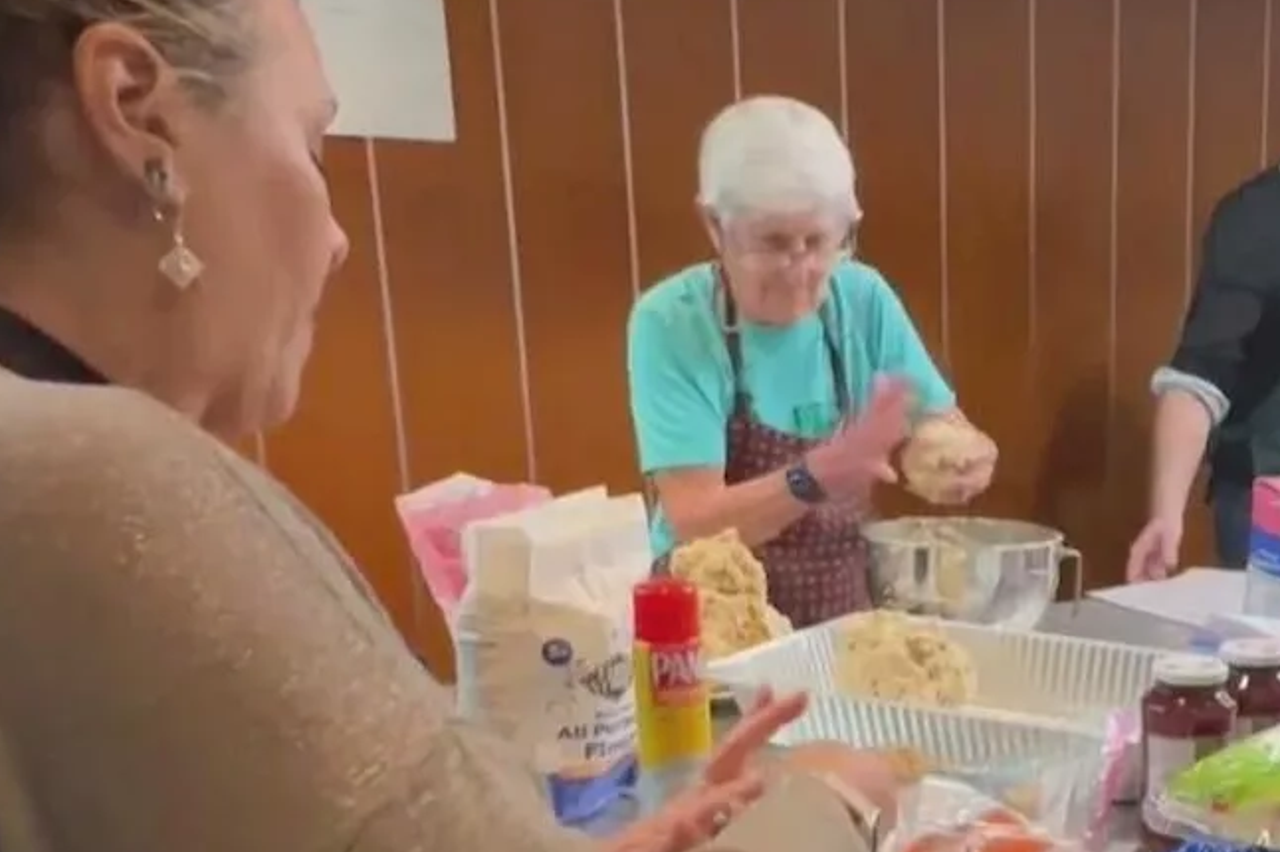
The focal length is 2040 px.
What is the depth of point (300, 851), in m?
1.065
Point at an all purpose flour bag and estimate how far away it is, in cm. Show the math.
Location: (557, 640)
Opposite edges: (549, 502), (567, 821)
Span in pixels = √((567 - 549)² + (821 - 502)²) = 320 px
Real span ≈ 27.3 cm
Depth = focal length · real span / span in pixels = 2040 · 27.3 / 320 = 174.0 cm
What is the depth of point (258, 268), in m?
1.270
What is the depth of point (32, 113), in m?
1.165
